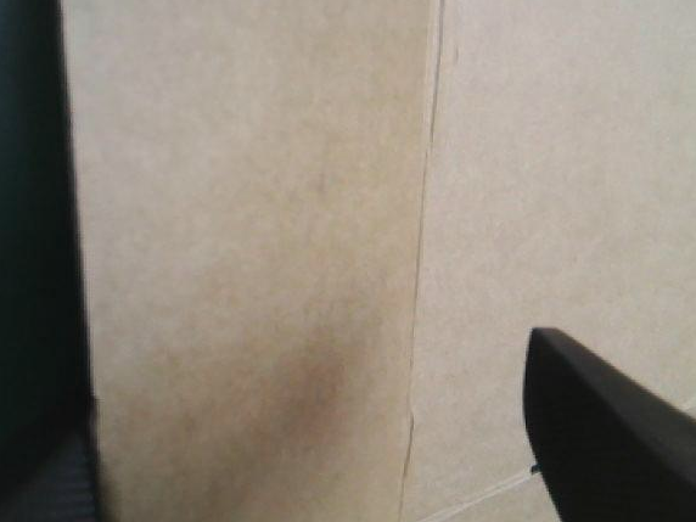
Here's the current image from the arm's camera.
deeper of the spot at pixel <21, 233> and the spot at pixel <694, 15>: spot at pixel <694, 15>
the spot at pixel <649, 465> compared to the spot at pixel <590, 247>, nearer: spot at pixel <649, 465>
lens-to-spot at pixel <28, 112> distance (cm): 10.4
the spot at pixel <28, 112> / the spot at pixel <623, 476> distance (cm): 11.0
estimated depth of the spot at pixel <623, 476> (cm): 8.5
